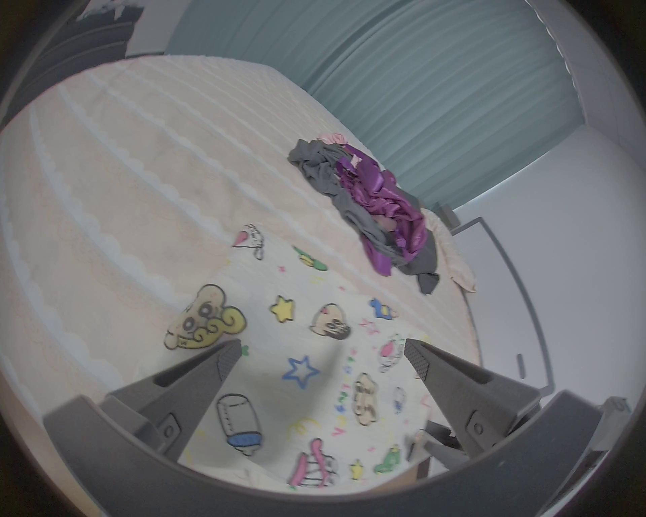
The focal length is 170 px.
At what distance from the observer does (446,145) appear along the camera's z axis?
44.51 inches

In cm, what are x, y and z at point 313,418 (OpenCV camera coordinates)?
(-0.6, 11.4, 9.7)

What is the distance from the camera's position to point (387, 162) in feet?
4.518

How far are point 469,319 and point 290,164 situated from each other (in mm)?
1379

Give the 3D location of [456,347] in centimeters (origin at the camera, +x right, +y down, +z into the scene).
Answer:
(50.0, 33.2, 51.0)

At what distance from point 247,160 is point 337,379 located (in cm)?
29.5

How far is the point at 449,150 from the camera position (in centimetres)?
115.3

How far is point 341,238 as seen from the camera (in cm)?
29.8

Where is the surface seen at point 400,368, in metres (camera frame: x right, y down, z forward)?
(0.098, 0.138, 0.188)

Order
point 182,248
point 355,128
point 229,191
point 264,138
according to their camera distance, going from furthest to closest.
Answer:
point 355,128 > point 264,138 > point 229,191 > point 182,248

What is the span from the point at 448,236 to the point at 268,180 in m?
1.439

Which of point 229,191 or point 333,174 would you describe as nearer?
point 229,191

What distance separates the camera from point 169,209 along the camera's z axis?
126 mm

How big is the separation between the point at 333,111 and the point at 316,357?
1583 millimetres

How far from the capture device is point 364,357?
16.0 cm

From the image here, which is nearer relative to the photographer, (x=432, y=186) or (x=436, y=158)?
(x=436, y=158)

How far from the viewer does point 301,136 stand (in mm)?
401

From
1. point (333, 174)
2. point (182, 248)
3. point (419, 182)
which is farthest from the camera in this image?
point (419, 182)

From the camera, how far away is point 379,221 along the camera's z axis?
1.123 feet

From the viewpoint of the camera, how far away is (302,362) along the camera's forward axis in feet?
0.385

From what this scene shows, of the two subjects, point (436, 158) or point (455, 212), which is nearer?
point (436, 158)

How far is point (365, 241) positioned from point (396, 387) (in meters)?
0.253

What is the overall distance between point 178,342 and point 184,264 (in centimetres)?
6.2
